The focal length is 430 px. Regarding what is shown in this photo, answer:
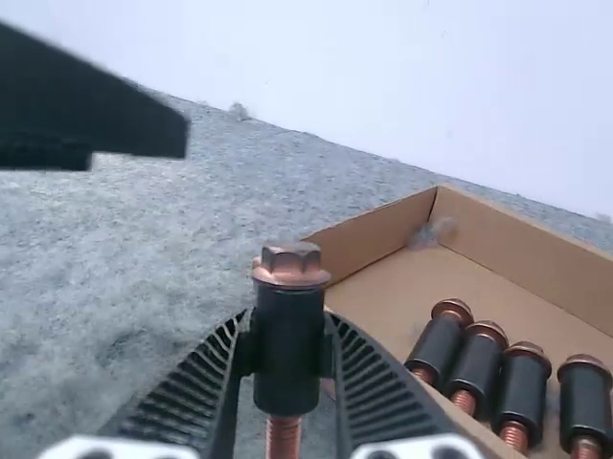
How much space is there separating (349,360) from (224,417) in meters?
0.031

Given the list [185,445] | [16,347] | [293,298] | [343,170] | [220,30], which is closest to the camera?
[185,445]

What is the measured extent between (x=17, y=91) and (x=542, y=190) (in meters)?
0.401

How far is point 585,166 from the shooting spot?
362 mm

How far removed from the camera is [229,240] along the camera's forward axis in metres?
0.282

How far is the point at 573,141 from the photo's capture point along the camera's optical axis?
36.0 cm

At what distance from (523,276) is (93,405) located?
238 millimetres

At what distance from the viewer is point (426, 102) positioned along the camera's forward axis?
41.3 cm

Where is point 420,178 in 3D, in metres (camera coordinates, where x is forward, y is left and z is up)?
(0.414, -0.100, 0.050)

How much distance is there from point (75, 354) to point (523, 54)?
37.9 centimetres

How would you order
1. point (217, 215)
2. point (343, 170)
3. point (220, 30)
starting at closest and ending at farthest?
1. point (217, 215)
2. point (343, 170)
3. point (220, 30)

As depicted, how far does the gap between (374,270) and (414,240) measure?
4.3 cm

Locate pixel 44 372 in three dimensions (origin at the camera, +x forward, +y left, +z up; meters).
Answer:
(0.181, 0.114, -0.060)

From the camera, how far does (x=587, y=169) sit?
14.25 inches

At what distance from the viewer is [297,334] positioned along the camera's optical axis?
117mm

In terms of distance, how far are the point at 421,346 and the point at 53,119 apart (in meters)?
0.162

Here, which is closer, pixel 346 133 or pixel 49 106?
pixel 49 106

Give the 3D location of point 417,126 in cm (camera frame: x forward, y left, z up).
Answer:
(42.7, -10.0, 10.2)

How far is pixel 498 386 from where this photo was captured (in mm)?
180

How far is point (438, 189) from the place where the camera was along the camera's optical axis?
0.938 feet

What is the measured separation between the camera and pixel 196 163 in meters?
0.389

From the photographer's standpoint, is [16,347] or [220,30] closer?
[16,347]

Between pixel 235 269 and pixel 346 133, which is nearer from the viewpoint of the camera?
pixel 235 269
